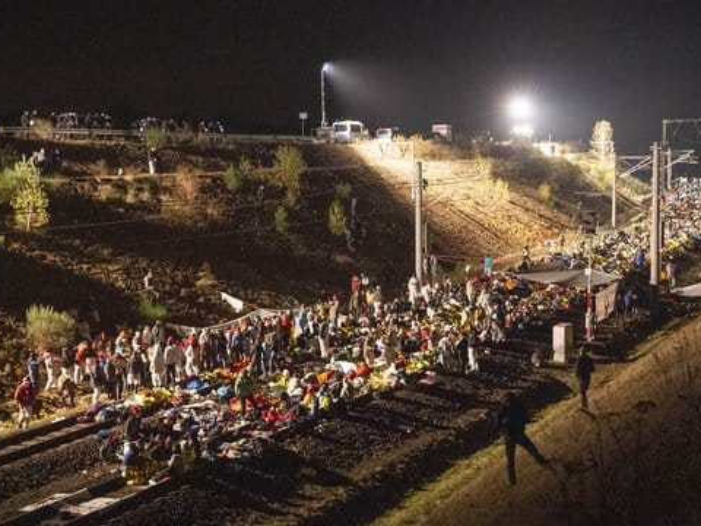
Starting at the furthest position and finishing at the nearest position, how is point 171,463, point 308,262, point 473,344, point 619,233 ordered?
1. point 619,233
2. point 308,262
3. point 473,344
4. point 171,463

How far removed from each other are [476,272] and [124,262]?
18617 mm

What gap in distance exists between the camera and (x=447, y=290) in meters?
30.9

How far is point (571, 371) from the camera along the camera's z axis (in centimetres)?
2378

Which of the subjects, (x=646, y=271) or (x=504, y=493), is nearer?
(x=504, y=493)

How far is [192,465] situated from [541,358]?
42.3 feet

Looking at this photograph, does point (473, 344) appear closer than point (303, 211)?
Yes

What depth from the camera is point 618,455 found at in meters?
12.5

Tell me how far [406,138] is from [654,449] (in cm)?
5989

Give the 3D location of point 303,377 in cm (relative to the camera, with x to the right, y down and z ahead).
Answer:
(-131, 317, 2091)

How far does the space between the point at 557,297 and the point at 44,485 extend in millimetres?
21995

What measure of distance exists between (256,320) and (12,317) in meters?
7.88

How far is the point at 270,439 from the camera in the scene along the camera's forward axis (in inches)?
677

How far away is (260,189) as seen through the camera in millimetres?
41422

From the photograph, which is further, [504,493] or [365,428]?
[365,428]

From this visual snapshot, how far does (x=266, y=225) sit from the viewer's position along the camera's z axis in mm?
39964

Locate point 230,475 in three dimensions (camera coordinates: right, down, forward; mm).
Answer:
(-2477, 4379, 15661)

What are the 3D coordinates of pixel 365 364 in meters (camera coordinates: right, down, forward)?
(0.46, 3.01, 22.41)

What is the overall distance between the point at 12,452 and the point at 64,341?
740 cm

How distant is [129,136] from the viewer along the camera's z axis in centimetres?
4592

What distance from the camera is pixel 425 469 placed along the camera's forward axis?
1696cm

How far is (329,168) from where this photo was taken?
2028 inches

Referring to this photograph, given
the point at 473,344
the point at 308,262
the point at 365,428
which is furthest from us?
the point at 308,262
